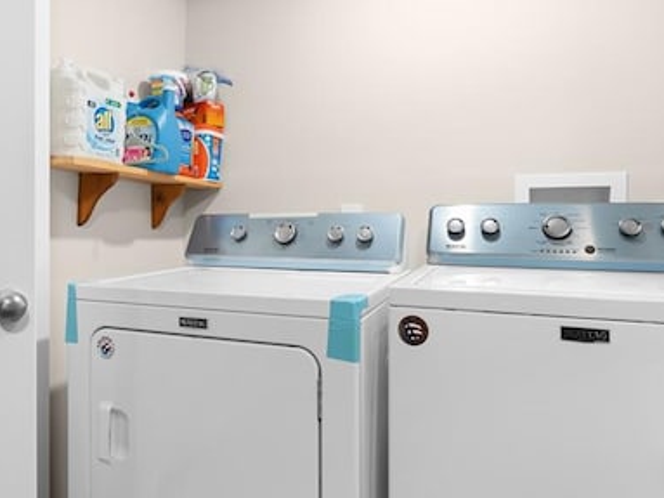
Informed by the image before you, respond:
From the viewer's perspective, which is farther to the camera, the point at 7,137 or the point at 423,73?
the point at 423,73

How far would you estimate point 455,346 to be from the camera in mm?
1127

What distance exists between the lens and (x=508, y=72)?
1.83m

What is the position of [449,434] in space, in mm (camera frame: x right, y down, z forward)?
(237, 378, 1141)

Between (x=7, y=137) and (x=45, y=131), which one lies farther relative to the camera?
(x=45, y=131)

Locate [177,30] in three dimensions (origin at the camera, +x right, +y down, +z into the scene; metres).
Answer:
(-0.67, -0.94, 2.17)

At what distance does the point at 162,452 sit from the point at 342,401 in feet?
1.65

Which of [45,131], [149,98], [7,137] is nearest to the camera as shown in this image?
[7,137]

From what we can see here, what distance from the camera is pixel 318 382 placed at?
1172 mm

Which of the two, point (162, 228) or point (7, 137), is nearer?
point (7, 137)

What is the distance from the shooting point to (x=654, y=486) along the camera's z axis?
40.7 inches

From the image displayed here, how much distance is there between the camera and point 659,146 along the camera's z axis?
1710mm

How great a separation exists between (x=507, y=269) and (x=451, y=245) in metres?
0.19

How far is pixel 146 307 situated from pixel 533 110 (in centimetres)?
139

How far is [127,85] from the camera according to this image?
187 centimetres

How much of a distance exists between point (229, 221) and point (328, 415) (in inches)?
39.8

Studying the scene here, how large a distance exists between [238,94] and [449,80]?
86cm

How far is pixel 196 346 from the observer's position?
4.13 feet

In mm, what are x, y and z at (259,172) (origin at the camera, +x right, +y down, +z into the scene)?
(-305, -317, 2145)

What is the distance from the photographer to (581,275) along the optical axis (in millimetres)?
1486

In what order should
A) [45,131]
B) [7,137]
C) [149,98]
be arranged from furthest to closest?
1. [149,98]
2. [45,131]
3. [7,137]

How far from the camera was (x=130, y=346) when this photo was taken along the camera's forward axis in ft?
4.33

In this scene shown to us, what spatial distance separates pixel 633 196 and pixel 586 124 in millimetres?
271
